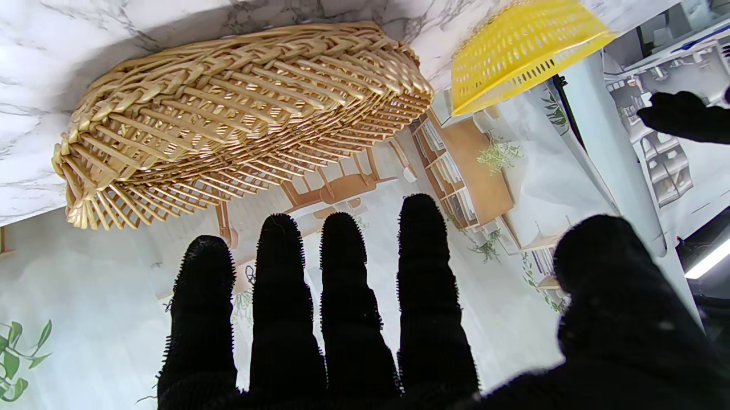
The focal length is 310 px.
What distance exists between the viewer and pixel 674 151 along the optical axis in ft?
6.517

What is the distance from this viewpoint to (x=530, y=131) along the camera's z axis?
111.9 centimetres

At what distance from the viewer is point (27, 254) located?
20.89 inches

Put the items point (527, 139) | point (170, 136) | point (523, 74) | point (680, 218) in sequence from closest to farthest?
point (170, 136) < point (523, 74) < point (527, 139) < point (680, 218)

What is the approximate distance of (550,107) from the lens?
116.3 cm

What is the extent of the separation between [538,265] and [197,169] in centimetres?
111.8

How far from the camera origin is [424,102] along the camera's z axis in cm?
29.5

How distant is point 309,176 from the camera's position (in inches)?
29.89

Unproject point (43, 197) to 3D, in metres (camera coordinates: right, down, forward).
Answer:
(-0.329, -0.011, 0.321)

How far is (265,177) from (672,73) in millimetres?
3229

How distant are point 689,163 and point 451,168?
6.944 feet

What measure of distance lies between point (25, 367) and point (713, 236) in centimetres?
334.6

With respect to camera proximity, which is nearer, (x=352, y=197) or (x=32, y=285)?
(x=32, y=285)

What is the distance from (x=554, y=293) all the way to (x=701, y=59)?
2844 mm

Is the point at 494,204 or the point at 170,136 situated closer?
the point at 170,136

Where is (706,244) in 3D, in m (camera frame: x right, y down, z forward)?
(2.350, 0.238, 2.050)

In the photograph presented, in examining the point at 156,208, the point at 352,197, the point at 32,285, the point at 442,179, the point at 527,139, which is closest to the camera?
the point at 156,208

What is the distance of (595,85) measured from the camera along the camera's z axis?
1.826 metres

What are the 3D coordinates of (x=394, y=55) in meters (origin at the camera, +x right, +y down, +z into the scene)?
(0.028, -0.113, 0.230)

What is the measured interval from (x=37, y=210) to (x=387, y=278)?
2.099ft

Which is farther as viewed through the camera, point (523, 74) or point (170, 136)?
point (523, 74)

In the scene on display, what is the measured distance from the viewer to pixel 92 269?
553 mm

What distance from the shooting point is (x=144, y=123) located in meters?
0.172
